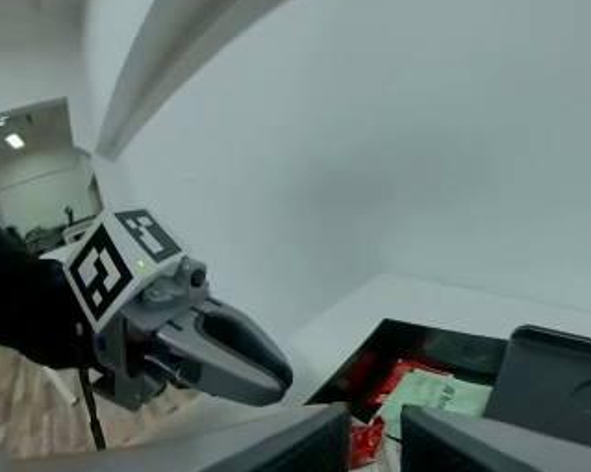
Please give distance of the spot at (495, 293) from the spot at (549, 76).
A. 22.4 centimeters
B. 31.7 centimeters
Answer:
B
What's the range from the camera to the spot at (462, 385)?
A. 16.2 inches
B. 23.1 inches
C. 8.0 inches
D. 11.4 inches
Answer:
C
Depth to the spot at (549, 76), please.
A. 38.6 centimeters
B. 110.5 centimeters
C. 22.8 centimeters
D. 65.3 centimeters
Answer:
C
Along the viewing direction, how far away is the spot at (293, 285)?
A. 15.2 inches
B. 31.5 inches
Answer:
B
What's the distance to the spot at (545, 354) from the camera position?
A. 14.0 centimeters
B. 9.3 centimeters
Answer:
A
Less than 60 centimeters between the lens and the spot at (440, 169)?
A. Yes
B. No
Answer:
A
